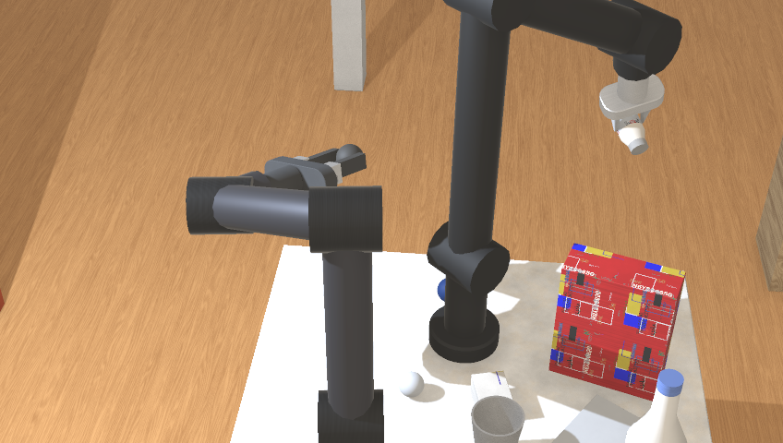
Operator: I'd like the distance from the camera to the ball seen at (411,384). I need it in meters. A rough figure will do.
Robot: 1.7
Operator: Next: the spot at (433,222) or the spot at (502,419), which is closer to the camera?
Robot: spot at (502,419)
Operator: What's the camera-distance offset of the spot at (88,156) beyond the spot at (451,228), in meters? A rough figure will do.
Robot: 1.7
